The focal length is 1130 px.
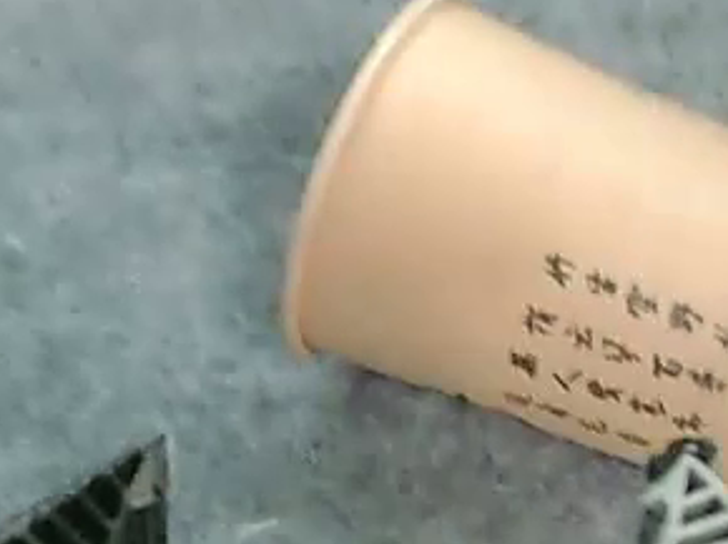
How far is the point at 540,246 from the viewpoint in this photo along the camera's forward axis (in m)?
0.183

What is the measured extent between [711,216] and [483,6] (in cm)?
11.8

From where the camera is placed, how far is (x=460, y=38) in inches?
7.63

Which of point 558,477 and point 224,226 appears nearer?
point 558,477

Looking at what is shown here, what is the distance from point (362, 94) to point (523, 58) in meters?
0.028

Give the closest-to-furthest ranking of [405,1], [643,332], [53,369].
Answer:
[643,332] < [53,369] < [405,1]

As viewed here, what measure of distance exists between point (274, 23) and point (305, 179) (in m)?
0.049

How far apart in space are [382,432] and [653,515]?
0.126 m

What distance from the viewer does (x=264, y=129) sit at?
0.280 metres

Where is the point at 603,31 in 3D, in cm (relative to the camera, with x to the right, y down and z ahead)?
(5.4, -5.5, 27.1)

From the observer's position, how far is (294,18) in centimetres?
29.4

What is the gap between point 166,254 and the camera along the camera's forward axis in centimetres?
27.0

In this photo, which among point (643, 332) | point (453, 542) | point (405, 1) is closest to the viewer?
point (643, 332)

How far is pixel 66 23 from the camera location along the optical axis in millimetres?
312

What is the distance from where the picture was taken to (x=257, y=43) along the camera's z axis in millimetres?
293

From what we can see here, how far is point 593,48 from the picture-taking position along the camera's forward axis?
10.62 inches

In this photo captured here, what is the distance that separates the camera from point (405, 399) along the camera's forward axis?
0.791ft

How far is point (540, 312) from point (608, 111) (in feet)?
0.113

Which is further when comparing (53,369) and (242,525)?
(53,369)

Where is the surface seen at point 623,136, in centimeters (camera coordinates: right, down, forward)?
(4.0, -2.1, 18.7)

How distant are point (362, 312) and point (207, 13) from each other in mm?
137

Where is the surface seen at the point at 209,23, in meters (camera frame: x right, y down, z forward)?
(-0.041, -0.066, 0.300)
